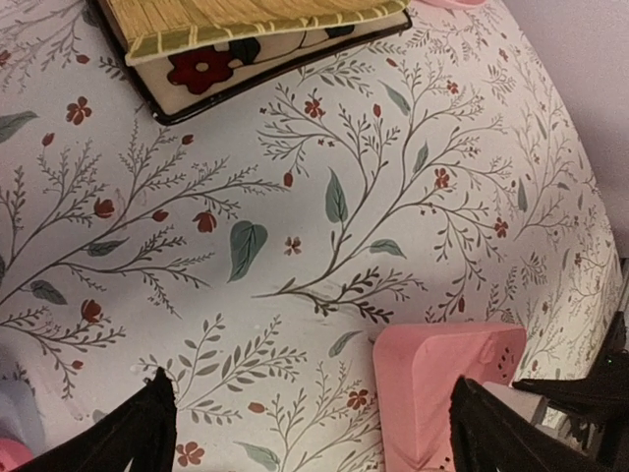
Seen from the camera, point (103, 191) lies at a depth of 0.152 m.
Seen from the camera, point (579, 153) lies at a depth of 0.340 m.
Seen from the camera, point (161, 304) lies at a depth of 0.156 m.
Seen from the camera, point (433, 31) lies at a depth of 0.257 m.
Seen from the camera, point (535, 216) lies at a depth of 0.275 m.
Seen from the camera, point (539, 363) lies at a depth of 0.258 m.
